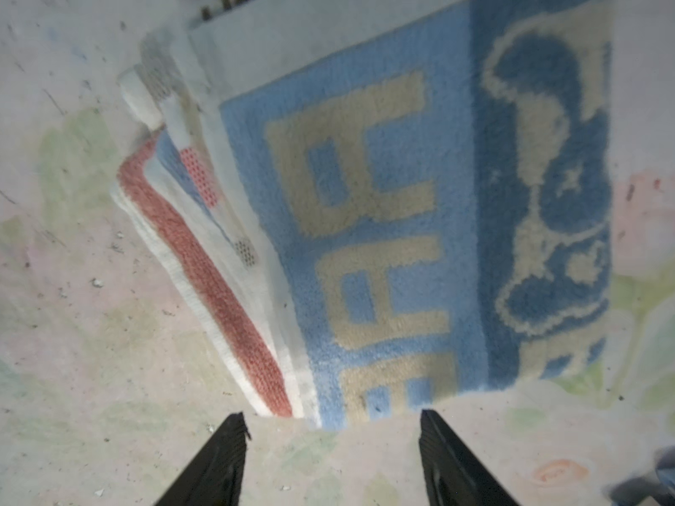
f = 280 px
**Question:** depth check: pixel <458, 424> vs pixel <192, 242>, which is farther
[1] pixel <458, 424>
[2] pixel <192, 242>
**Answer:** 1

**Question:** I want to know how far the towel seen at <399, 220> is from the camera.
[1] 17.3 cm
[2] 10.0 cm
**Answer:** 2

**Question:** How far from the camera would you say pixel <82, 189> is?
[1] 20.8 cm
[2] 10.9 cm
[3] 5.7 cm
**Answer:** 2

